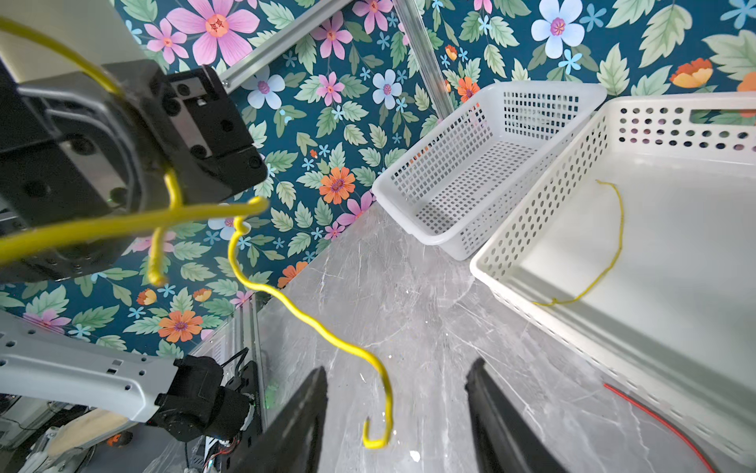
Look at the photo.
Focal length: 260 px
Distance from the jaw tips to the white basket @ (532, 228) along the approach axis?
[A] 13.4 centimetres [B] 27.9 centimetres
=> B
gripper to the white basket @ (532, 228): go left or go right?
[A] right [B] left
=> A
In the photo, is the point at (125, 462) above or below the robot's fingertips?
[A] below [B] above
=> A
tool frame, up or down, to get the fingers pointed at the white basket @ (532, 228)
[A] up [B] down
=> B
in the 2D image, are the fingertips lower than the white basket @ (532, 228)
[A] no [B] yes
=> B
